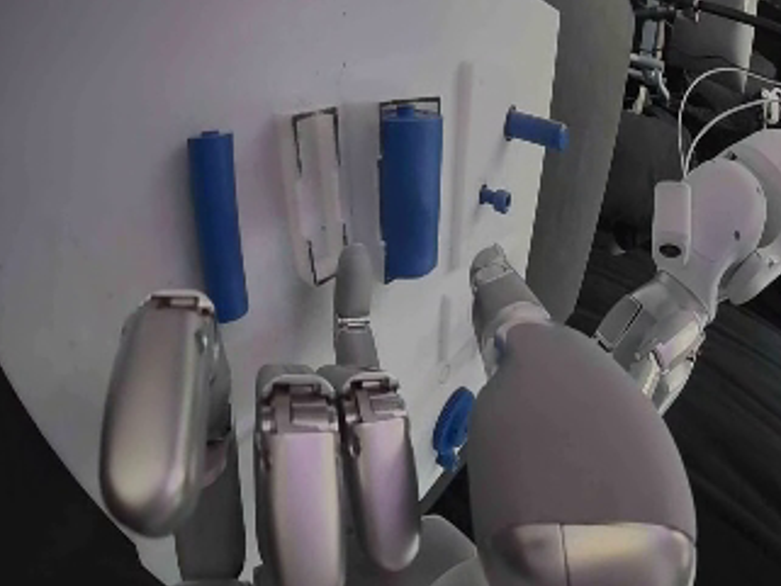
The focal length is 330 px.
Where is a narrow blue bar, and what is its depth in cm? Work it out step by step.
Position in the image: (215, 220)
Edges: (208, 132), (226, 323)
Apparent size = √((226 − 208)² + (323 − 132)²) = 192 px
True size ≈ 5.0 cm
Depth = focal length × true size ÷ apparent size = 330 × 5.0 ÷ 192 = 8.6 cm
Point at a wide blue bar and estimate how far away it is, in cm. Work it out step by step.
Position in the image: (409, 188)
Edges: (380, 189), (439, 189)
Apparent size = 439 − 380 = 59 px
True size ≈ 2.5 cm
Depth = focal length × true size ÷ apparent size = 330 × 2.5 ÷ 59 = 14.0 cm
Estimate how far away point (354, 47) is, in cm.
11.4
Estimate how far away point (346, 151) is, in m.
0.118
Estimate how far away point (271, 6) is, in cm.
8.4
